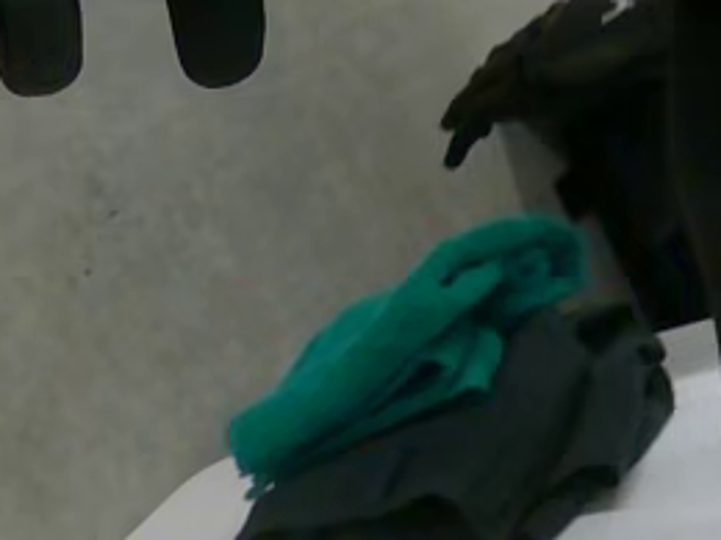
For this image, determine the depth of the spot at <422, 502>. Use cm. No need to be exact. About 56 centimeters.
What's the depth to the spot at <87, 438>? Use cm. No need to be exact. About 90 centimeters.
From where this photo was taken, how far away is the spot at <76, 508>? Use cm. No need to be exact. About 87 centimeters.
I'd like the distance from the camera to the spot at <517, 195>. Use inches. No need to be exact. About 70 inches.
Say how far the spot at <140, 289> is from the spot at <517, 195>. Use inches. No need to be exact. About 35 inches.
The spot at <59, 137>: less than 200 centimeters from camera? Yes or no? Yes.
